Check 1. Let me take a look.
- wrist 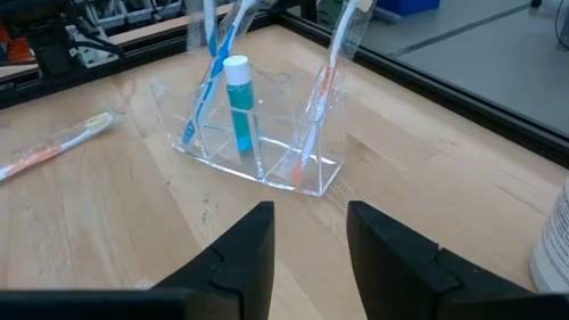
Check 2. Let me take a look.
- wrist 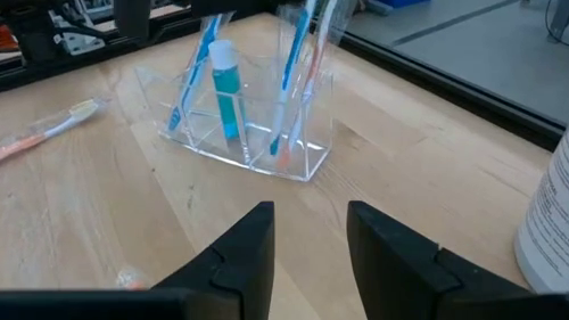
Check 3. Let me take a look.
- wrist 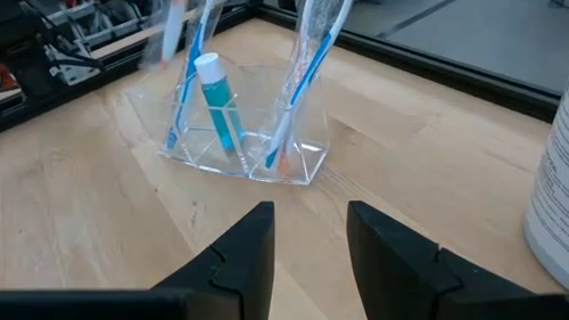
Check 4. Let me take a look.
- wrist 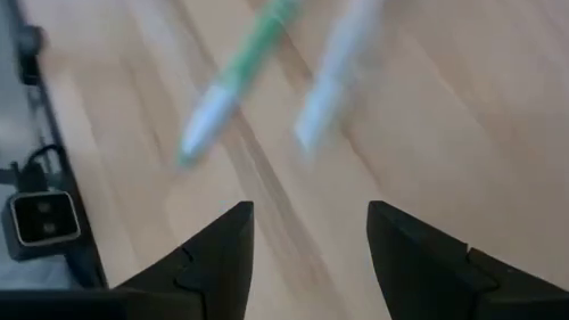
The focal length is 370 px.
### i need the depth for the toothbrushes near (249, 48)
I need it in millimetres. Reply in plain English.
About 201 mm.

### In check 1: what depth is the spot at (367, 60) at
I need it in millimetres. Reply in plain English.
Its depth is about 501 mm.

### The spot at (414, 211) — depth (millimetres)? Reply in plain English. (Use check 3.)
Around 277 mm.

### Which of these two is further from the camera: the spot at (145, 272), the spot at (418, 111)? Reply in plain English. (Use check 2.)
The spot at (418, 111) is deeper.

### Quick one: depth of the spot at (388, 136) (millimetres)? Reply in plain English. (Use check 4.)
Its depth is about 164 mm.

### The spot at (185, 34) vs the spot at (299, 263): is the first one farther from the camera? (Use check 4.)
yes

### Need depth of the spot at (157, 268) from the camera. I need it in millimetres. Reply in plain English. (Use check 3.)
The depth is 282 mm.

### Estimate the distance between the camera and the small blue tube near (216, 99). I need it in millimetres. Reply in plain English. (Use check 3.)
Somewhere near 331 mm.

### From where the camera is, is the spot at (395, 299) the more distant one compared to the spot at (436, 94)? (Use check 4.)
no

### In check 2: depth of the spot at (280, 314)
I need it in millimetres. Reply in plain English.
232 mm, roughly.

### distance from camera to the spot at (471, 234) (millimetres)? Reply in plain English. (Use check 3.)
Depth: 253 mm.

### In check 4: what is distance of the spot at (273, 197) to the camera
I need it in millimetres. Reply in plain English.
199 mm or so.

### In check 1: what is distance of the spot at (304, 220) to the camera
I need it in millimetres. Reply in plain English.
The camera is 305 mm from the spot at (304, 220).

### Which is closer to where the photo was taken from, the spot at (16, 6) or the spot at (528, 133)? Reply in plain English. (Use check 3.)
It's the spot at (528, 133).

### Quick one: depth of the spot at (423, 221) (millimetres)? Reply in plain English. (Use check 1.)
The camera is 293 mm from the spot at (423, 221).

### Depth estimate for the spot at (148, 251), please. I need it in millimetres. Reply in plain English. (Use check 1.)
293 mm or so.

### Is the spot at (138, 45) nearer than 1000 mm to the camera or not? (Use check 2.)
yes

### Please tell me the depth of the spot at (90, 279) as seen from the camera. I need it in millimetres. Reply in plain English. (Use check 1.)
276 mm or so.

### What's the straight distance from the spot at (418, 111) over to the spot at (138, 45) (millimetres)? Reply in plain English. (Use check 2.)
Somewhere around 434 mm.

